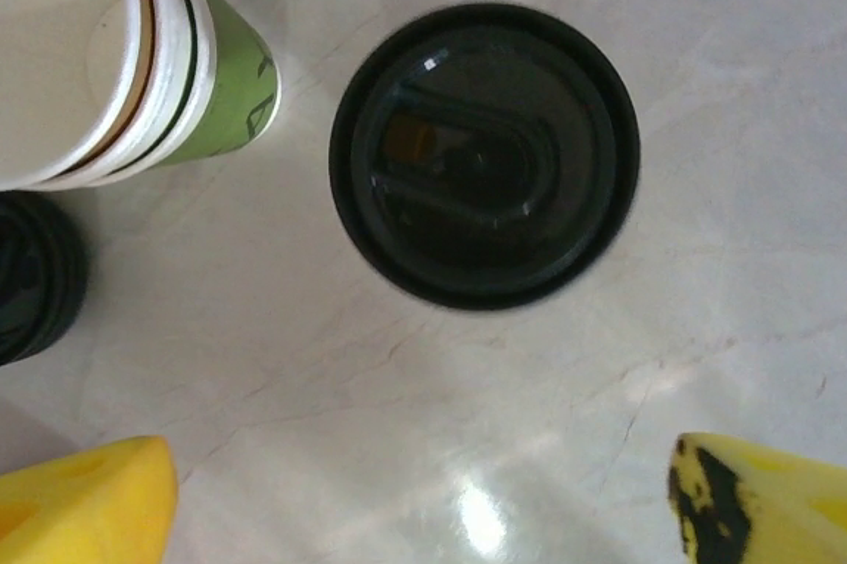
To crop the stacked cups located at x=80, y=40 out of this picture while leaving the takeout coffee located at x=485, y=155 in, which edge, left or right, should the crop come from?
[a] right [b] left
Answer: b
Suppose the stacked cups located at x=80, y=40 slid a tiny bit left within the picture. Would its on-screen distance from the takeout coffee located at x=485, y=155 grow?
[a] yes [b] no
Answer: a
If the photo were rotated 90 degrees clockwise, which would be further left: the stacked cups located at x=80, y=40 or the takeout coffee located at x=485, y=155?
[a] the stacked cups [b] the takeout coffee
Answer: b
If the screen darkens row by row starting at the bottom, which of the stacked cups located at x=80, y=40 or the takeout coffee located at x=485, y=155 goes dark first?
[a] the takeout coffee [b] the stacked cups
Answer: a
